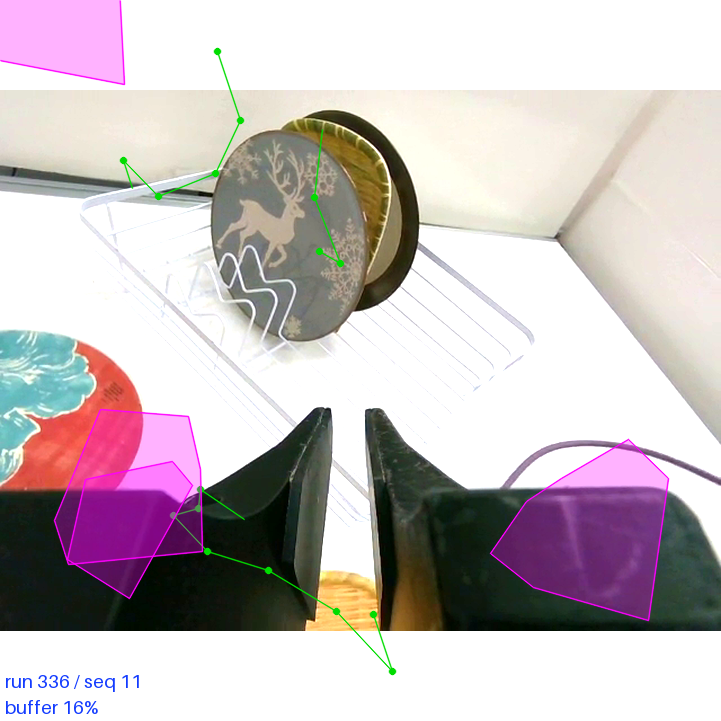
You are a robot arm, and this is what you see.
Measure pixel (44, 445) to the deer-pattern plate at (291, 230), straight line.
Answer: about 296 mm
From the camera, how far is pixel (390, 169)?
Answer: about 438 mm
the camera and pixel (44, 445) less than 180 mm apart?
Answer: no
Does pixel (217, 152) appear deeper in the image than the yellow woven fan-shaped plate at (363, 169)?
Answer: yes
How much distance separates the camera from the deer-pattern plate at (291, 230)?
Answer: about 454 mm
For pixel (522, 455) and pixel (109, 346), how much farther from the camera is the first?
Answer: about 102 mm
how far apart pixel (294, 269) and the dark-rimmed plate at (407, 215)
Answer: about 131 mm
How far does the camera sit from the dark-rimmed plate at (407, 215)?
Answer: about 459 mm
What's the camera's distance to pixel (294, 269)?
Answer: about 468 mm
